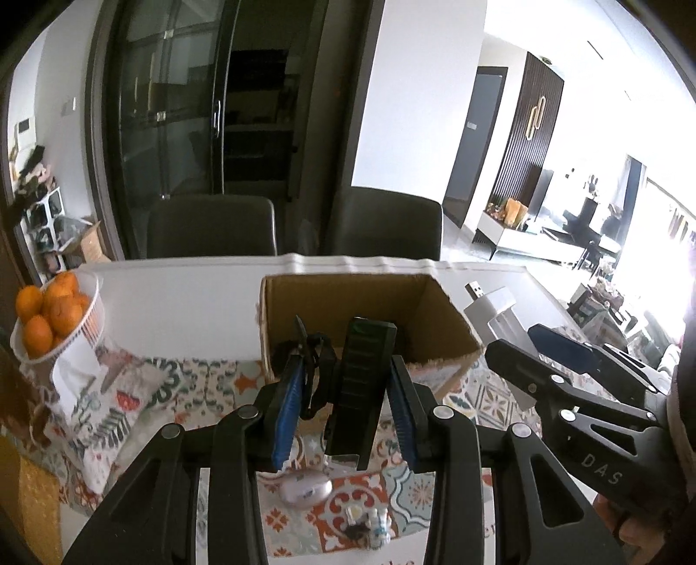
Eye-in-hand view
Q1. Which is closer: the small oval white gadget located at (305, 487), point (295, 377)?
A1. point (295, 377)

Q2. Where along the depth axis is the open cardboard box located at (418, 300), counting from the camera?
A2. about 40.2 centimetres

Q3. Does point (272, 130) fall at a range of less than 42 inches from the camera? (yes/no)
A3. no

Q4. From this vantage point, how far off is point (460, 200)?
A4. about 339.3 centimetres

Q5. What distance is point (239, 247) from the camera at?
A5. about 63.0 centimetres

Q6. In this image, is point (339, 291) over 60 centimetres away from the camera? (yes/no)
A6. no

